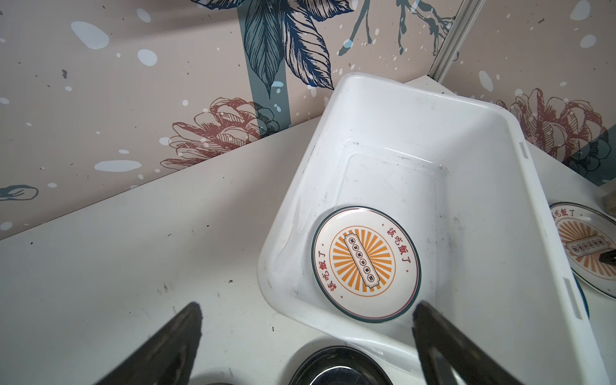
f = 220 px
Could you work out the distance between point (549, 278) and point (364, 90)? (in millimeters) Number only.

374

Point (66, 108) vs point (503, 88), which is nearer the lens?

point (66, 108)

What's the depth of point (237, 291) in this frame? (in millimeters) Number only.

338

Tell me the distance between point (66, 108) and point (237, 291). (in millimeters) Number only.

356

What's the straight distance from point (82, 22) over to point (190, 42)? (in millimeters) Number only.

124

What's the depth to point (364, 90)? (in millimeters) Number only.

440

